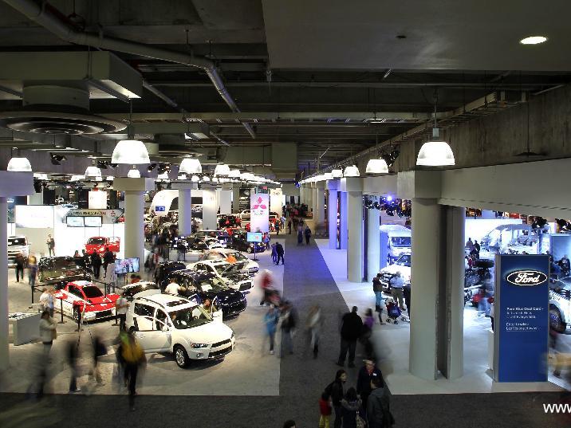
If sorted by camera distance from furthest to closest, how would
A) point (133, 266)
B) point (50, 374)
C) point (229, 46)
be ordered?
point (133, 266) → point (50, 374) → point (229, 46)

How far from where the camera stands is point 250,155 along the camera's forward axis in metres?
20.8

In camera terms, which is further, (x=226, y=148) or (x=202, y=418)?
(x=226, y=148)

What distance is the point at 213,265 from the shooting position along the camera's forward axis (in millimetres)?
21487

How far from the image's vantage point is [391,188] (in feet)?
53.2

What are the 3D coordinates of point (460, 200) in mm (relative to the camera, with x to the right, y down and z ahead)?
(3516, -273, 9721)

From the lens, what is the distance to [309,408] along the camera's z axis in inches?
374

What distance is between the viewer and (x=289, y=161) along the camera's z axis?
18.6 m

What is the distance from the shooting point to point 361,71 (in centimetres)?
802

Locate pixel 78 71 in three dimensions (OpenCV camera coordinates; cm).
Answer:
(-220, -152, 534)

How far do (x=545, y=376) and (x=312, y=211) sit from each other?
5494 centimetres

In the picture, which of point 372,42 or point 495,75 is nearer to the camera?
point 372,42

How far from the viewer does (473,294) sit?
17.8 meters

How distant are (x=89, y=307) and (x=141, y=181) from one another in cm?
1075

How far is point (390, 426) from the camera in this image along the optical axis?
7.54 meters

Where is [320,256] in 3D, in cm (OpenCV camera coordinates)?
(213, 258, 2990)

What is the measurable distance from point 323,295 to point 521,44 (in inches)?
655

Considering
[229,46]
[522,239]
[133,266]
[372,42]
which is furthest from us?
[522,239]

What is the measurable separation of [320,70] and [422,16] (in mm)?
5232

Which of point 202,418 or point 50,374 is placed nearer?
point 202,418

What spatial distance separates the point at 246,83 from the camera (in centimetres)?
828

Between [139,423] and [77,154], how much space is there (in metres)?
10.7

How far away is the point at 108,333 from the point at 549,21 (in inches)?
572
